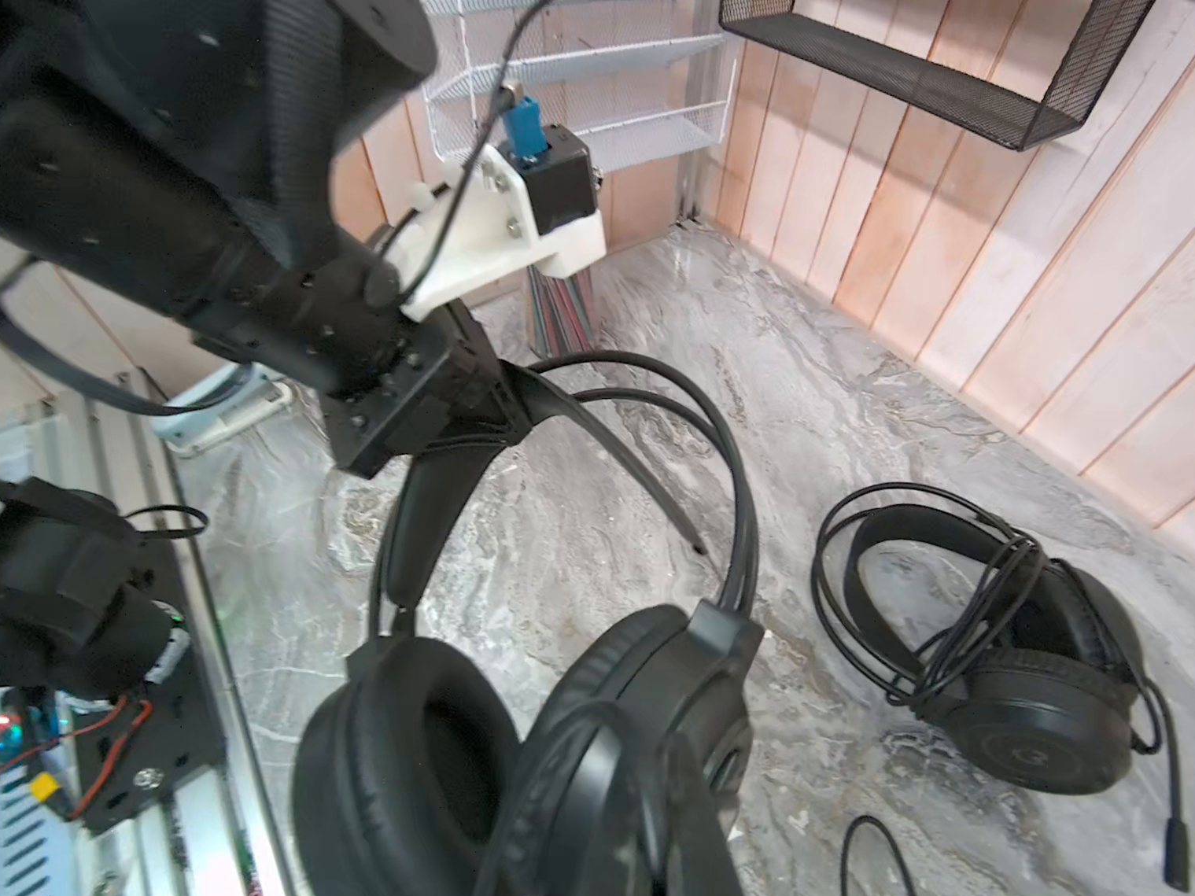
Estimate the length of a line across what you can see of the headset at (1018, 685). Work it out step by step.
Physical span ≈ 14.4 cm
Edge pixels: (969, 761), (1091, 575)
Apparent span = √((1091 − 969)² + (761 − 575)²) = 222 px
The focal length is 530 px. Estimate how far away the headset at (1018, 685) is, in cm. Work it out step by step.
Distance from the camera = focal length × physical span / apparent span = 530 × 14.4 / 222 = 34.4 cm
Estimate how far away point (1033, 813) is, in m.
0.357
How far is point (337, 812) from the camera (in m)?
0.167
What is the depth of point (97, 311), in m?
0.499
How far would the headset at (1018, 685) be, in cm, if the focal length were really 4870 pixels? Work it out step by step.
Distance from the camera = focal length × physical span / apparent span = 4870 × 14.4 / 222 = 315.9 cm
